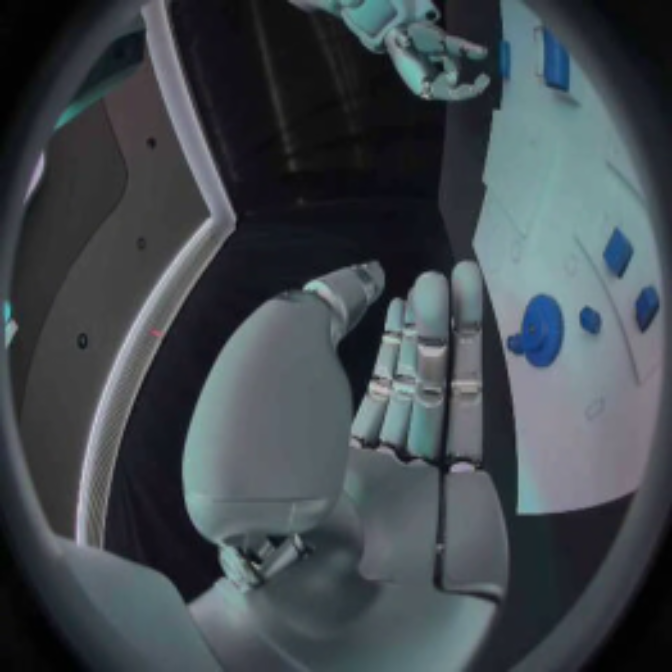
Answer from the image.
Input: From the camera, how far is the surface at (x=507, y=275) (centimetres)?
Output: 19.9 cm
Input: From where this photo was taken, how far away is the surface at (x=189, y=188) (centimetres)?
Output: 143.1 cm
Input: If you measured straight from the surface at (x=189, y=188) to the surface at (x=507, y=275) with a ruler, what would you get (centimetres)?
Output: 248.1 cm
